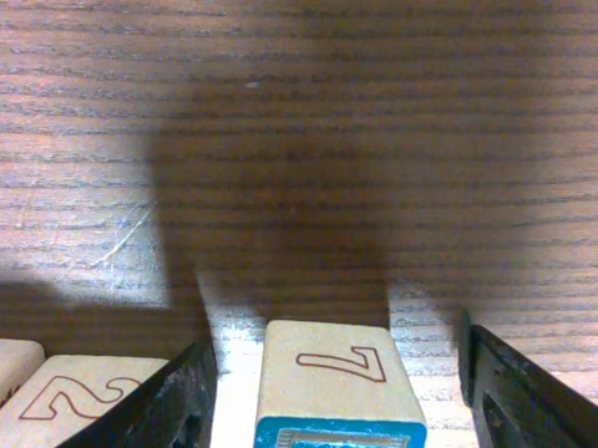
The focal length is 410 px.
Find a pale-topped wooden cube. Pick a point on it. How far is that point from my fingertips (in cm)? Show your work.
Where the fingertips would meet: at (325, 370), depth: about 9.5 cm
Pale-topped wooden cube: at (336, 398), depth: about 7.4 cm
Ahead = object depth - fingertip depth = 7.4 - 9.5 = -2.1 cm
Right of the fingertips: about 0.2 cm
Down from the fingertips: about -0.2 cm
Total distance = sqrt(ahead^2 + right^2 + down^2) = sqrt((-2.1)^2 + 0.2^2 + (-0.2)^2) = 2.1 cm
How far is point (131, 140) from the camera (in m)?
0.081
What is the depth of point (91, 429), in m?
0.059
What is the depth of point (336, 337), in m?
0.091
